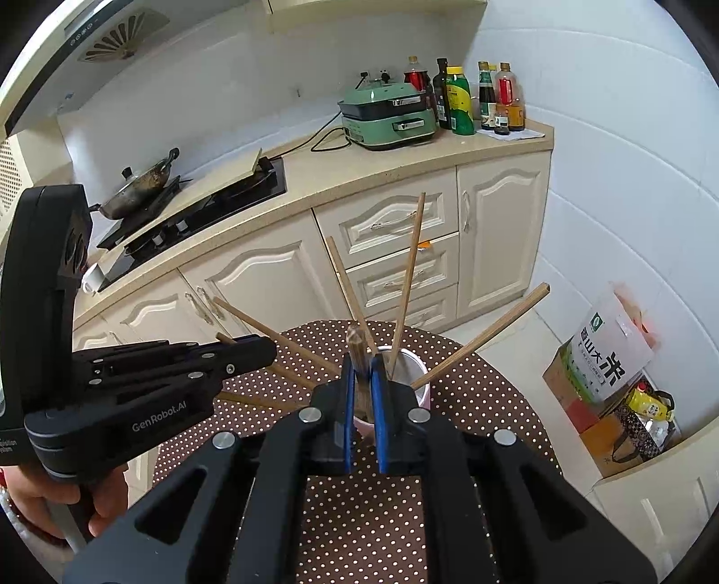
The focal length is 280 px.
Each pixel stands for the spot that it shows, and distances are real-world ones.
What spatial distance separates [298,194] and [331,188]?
0.083 meters

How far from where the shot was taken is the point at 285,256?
0.700m

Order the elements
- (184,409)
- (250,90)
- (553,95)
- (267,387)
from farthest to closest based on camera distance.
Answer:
1. (250,90)
2. (553,95)
3. (267,387)
4. (184,409)

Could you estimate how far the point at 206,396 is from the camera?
0.093 meters

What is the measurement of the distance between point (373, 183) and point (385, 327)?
387 millimetres

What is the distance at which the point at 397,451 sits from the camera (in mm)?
70

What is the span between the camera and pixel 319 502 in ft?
0.790

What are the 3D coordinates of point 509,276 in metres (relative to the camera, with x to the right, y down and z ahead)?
(0.627, -0.071, 1.026)

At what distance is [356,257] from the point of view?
2.511 feet

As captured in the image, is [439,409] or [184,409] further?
[439,409]

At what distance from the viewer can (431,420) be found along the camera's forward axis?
0.260ft

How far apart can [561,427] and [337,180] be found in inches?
43.88

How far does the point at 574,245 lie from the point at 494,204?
13.60 inches

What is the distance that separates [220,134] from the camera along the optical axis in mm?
883

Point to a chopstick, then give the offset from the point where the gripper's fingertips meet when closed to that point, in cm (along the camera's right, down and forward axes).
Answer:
(357, 354), offset (-0.2, -1.1, -1.7)

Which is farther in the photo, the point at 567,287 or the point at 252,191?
the point at 567,287

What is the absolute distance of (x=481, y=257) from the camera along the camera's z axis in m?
0.907

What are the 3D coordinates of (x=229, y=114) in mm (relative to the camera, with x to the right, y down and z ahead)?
(-509, -704, 840)

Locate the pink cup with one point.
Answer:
(415,375)
